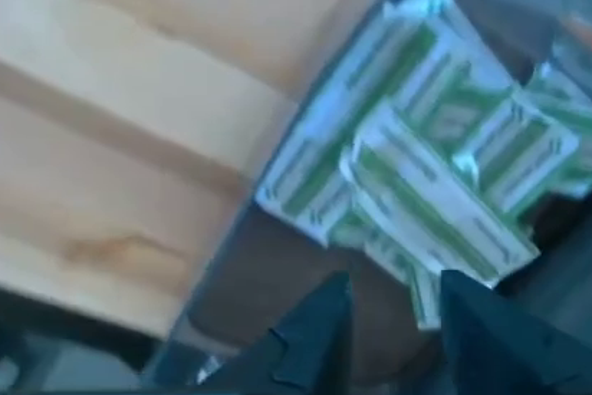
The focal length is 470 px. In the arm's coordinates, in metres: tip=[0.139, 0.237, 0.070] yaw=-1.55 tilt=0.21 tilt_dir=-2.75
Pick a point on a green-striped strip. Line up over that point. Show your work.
Green-striped strip: pixel (375, 165)
Spot straight below the gripper: (374, 156)
Offset right in the image ~ 0.000 m
Offset up in the image ~ -0.004 m
Image right, in the arm's axes = (cos(yaw), sin(yaw)) = (cos(-1.55), sin(-1.55)) = (0.021, -1.000)
Image up, in the arm's axes = (-sin(yaw), cos(yaw)) = (1.000, 0.021)
Move = offset right * image right + offset up * image up = 0.000 * (0.021, -1.000) + (-0.004) * (1.000, 0.021) = (-0.004, 0.000) m
New position = tip + move = (0.139, 0.237) + (-0.004, 0.000) = (0.135, 0.237) m
Length of the move = sqrt((-0.004)**2 + 0.000**2) = 0.004 m
Lined up already (within 0.02 m)? 0.004 < 0.02, so yes
